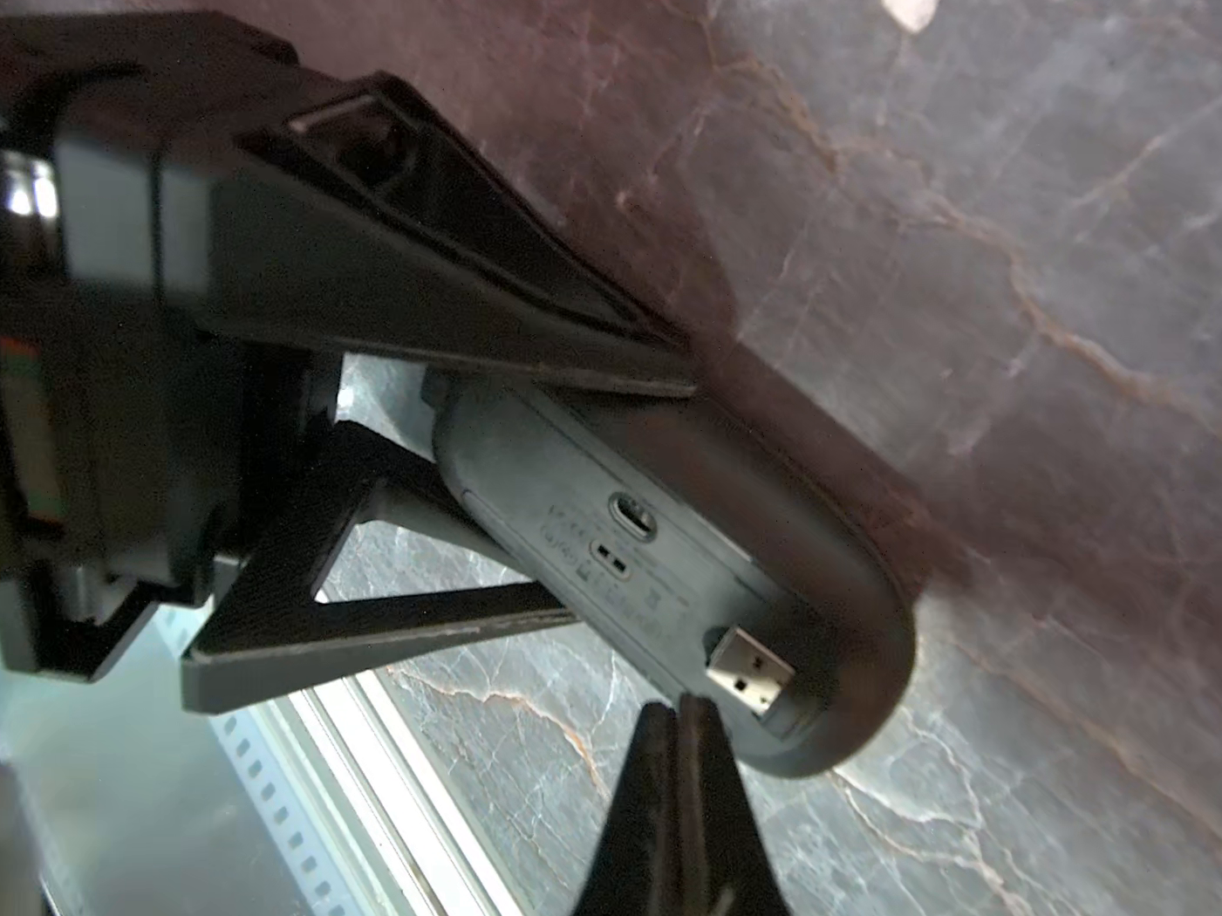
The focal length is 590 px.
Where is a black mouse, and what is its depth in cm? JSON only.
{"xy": [662, 522], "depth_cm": 11.0}
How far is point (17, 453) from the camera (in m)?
0.082
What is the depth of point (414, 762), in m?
0.206
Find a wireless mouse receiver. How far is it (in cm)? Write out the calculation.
Location: (746, 666)
Edge pixels: (716, 647), (778, 694)
Size in the image = √((778 - 716)² + (694 - 647)²) = 78 px
Actual size ≈ 1.4 cm
Distance from the camera = focal length × actual size / size in the image = 590 × 1.4 / 78 = 10.6 cm
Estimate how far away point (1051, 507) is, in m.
0.103
